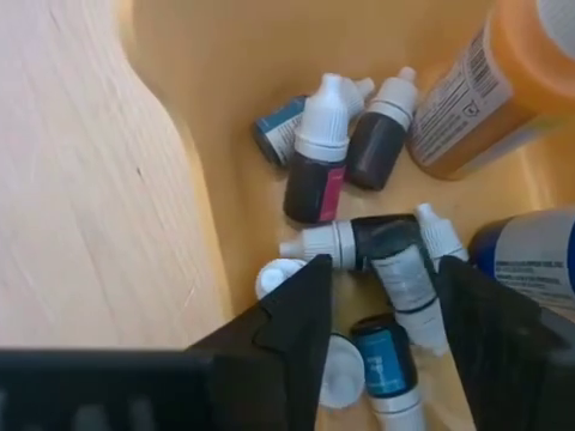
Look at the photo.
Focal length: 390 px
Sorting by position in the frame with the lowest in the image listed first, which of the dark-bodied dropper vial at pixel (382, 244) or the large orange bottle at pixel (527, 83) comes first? The dark-bodied dropper vial
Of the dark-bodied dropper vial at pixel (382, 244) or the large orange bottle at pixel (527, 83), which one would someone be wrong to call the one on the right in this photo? The dark-bodied dropper vial
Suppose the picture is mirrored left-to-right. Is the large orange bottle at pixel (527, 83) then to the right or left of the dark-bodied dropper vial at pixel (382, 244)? Left
